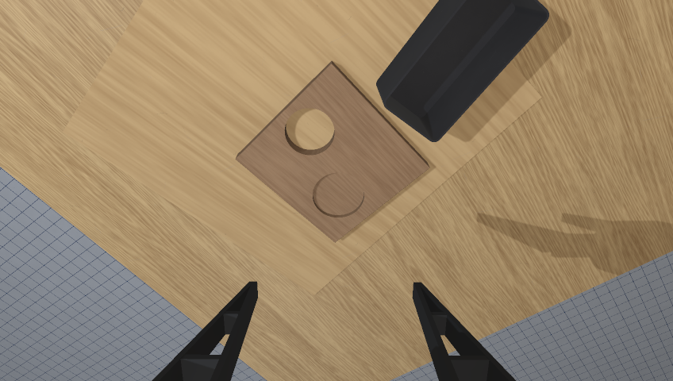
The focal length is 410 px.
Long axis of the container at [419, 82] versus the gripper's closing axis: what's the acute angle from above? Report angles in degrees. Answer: 54°
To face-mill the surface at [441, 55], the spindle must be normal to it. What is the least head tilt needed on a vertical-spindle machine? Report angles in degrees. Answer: 0°
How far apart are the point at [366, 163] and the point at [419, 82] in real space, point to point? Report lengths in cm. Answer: 8.7 cm
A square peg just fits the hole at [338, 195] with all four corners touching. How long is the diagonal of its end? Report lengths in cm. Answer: 5.1 cm
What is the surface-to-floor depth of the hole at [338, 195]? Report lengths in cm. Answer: 0.5 cm
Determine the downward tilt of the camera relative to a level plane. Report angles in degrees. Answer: 61°
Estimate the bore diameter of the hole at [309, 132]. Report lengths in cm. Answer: 4.5 cm
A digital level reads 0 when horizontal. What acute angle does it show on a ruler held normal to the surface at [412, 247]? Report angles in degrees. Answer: 90°
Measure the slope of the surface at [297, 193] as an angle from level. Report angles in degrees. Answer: 0°
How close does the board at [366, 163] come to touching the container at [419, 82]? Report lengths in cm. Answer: 1.3 cm
